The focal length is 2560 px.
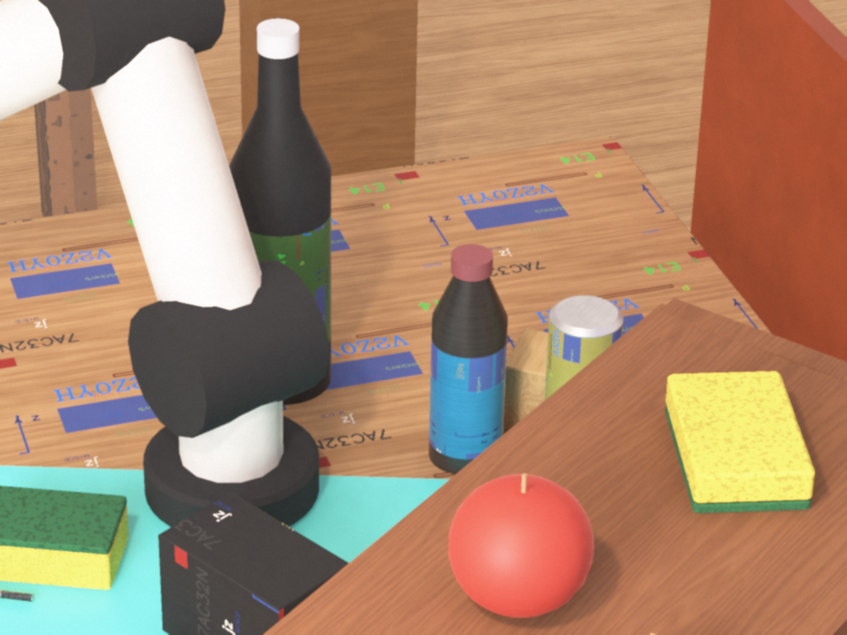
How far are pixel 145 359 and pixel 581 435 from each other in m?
0.473

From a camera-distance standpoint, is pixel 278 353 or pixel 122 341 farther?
pixel 122 341

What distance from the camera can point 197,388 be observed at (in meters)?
1.736

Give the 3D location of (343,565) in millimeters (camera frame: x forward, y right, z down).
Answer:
(1656, -52, 161)

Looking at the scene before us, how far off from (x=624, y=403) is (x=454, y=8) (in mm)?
2818

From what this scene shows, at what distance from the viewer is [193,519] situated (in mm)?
1695

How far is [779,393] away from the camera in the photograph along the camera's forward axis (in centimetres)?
139.8

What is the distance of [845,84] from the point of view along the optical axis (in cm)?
206.7

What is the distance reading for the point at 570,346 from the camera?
1812 mm

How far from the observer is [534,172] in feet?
7.455

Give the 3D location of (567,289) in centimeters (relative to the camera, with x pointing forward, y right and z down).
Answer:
(210.6, 11.8, -2.3)

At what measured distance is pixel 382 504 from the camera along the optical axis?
1850 mm

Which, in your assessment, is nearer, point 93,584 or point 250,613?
point 250,613

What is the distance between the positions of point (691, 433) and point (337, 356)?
2.246ft

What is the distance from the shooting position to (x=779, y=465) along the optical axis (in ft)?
4.402

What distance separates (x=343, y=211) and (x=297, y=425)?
0.378 m

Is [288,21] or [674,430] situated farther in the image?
[288,21]
